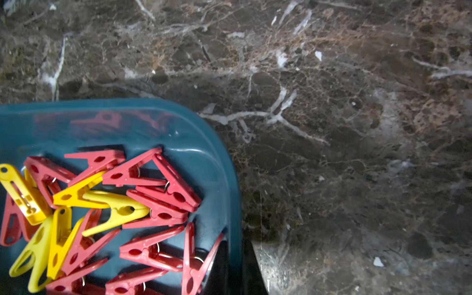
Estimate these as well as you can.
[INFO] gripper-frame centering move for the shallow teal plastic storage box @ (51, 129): Left: 14 centimetres; up: 4 centimetres
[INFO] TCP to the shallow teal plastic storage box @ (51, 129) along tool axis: 6 centimetres
